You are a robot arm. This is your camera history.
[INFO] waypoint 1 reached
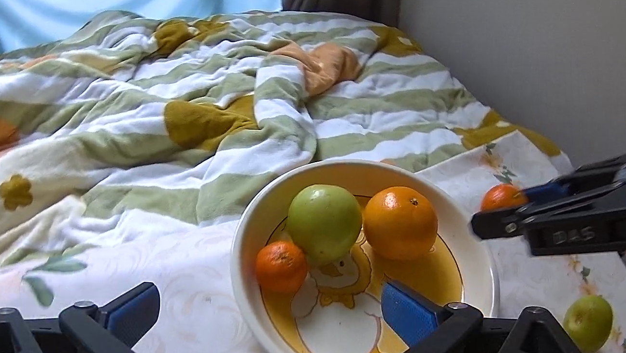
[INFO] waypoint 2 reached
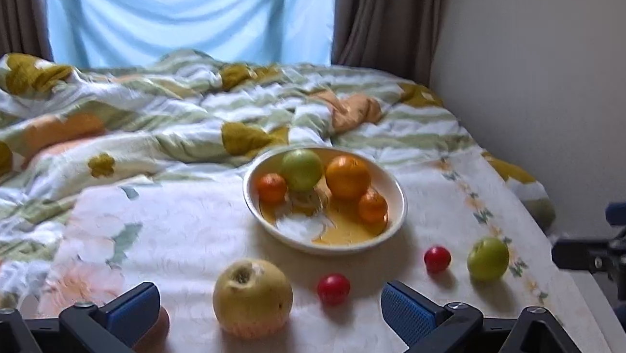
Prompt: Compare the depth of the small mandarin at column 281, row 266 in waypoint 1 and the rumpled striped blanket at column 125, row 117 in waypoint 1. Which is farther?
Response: The rumpled striped blanket

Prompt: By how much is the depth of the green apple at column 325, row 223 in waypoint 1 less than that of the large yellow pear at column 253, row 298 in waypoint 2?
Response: 42 millimeters

